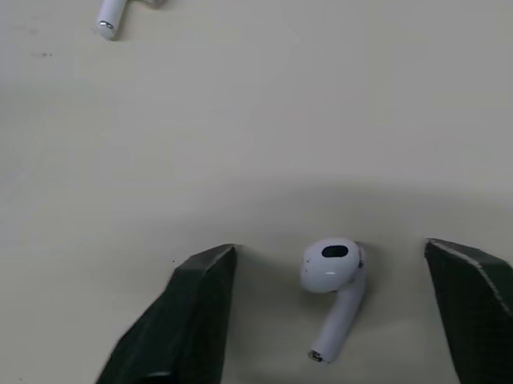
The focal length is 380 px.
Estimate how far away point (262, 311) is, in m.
0.100
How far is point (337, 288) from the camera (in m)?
0.092
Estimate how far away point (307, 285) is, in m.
0.092
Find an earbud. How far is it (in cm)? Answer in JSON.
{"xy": [335, 263], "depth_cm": 9.0}
